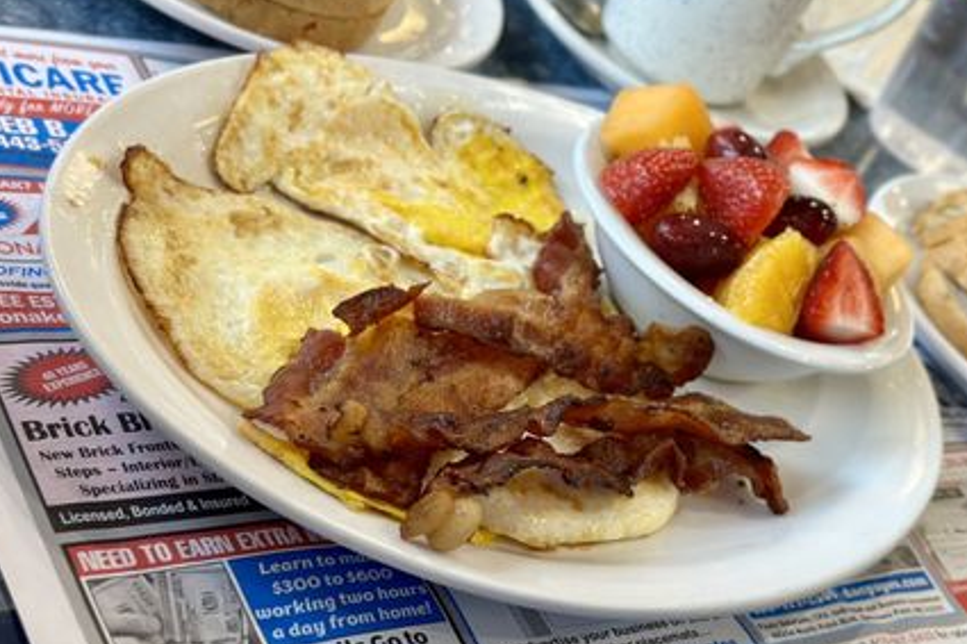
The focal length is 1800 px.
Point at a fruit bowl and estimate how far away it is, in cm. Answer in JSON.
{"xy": [699, 308], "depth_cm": 59.4}
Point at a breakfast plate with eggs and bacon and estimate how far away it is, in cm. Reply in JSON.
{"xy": [451, 347], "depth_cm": 54.6}
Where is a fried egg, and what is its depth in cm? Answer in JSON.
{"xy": [387, 169], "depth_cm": 62.3}
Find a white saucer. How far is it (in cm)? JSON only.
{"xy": [758, 112], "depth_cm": 83.1}
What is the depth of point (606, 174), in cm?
62.1
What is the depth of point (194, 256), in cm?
54.2
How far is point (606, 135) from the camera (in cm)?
64.5
